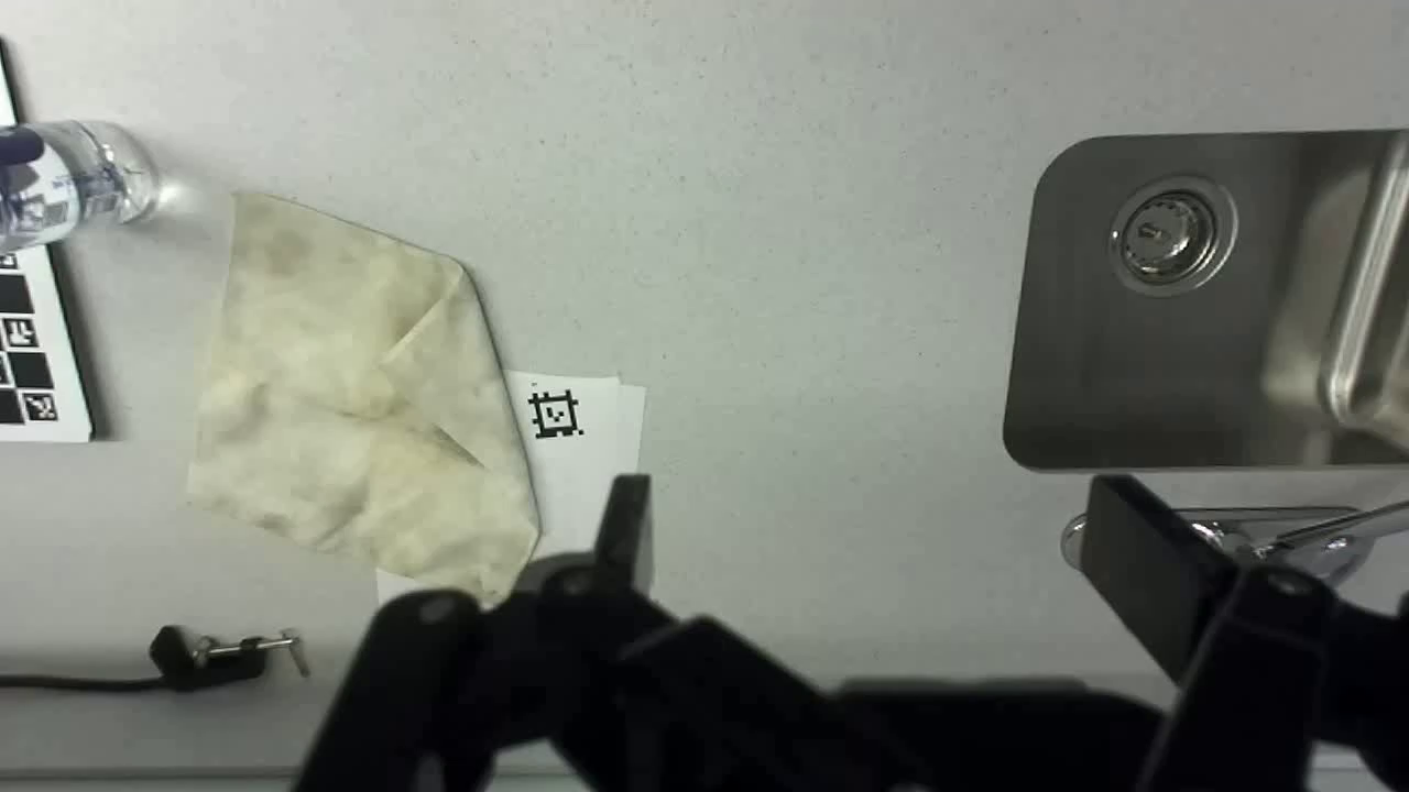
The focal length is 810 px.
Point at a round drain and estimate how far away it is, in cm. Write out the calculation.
Location: (1176, 221)
Edge pixels: (1111, 236), (1234, 236)
Size in the image = 1234 - 1111 = 123 px
Physical size ~ 11.8 cm
Depth = focal length * physical size / size in the image = 810 * 11.8 / 123 = 77.7 cm
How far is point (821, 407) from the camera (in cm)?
65.2
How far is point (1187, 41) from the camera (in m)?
0.55
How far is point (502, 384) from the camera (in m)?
0.64
